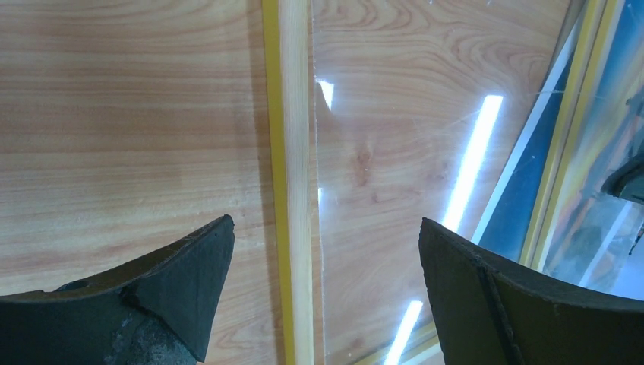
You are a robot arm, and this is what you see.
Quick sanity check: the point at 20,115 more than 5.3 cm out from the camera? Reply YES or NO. YES
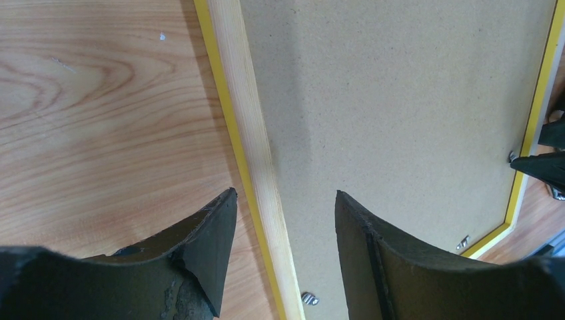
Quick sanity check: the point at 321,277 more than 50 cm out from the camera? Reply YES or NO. NO
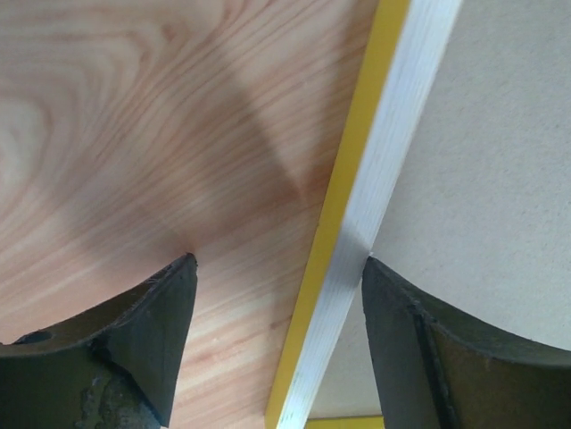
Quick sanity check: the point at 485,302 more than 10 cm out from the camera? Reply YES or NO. YES
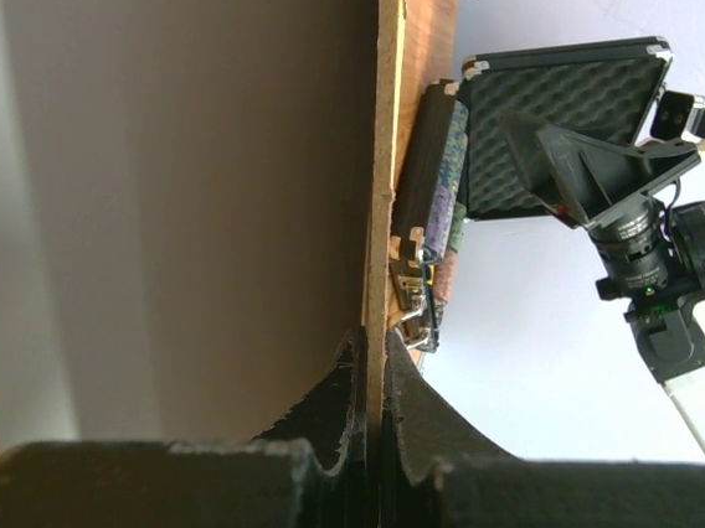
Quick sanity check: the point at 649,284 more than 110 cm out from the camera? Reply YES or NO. NO
